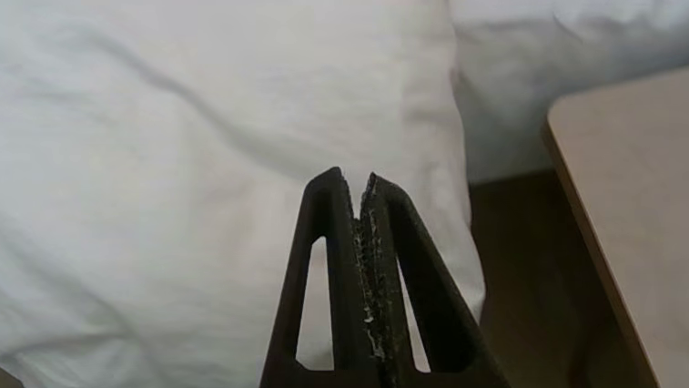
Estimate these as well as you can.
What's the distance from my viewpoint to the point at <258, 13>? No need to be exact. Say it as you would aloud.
Thirty-three centimetres.
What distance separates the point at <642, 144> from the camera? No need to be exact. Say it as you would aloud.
Forty centimetres.
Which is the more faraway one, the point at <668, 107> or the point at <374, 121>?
The point at <668, 107>.
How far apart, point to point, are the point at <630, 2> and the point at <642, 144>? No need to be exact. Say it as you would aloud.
Ten centimetres.
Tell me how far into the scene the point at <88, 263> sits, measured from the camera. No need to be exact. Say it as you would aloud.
Thirty-five centimetres.
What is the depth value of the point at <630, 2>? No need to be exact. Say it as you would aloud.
Forty-one centimetres.
